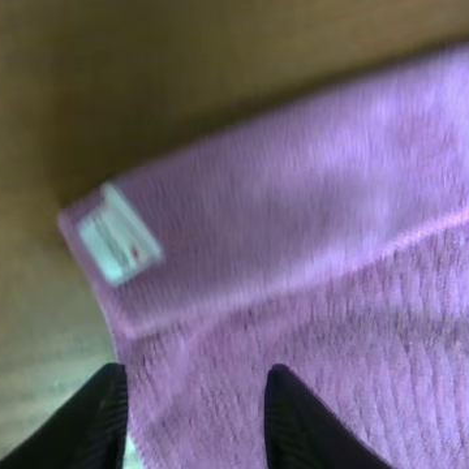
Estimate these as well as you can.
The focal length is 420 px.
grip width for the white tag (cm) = 2.2
